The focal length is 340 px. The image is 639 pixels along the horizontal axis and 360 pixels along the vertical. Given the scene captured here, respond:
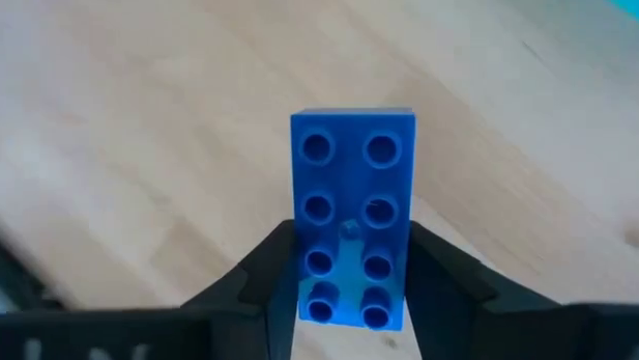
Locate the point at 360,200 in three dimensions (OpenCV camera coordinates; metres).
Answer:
(0.011, 0.006, 0.093)

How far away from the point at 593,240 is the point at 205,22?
22.4cm

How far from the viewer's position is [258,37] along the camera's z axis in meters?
0.178

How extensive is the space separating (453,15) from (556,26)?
0.150 feet

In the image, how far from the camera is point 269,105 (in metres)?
0.180

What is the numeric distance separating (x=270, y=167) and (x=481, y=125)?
0.353ft

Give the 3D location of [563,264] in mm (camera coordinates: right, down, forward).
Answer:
(116, 40, 159)

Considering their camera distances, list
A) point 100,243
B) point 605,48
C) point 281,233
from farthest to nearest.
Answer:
point 100,243
point 605,48
point 281,233

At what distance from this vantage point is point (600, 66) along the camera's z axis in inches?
5.93

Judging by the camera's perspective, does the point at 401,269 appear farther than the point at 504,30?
No

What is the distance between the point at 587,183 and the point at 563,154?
17mm

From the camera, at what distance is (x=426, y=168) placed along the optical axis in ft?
0.549

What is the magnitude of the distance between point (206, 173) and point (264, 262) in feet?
0.414

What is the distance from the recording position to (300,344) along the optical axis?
7.27 inches

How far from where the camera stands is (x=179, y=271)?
19.6 cm

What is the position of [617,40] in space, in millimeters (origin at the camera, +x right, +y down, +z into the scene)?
(132, -61, 149)

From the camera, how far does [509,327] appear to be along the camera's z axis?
0.169ft

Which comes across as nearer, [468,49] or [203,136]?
[468,49]

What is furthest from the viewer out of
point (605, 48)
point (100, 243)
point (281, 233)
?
point (100, 243)

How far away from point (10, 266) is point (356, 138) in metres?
0.254

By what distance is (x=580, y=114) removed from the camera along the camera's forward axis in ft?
0.503

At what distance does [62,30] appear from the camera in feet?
0.656

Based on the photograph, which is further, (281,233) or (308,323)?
(308,323)
